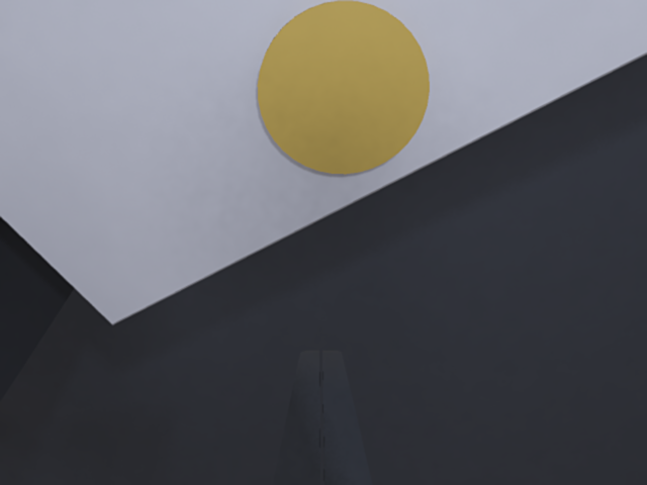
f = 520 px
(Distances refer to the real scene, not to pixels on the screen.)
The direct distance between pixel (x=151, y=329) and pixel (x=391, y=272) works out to 22.3 inches.
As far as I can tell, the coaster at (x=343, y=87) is 10.5 inches from the camera.
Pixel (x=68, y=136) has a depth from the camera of 11.1 inches.
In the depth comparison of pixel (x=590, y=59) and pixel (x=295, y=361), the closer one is pixel (x=590, y=59).
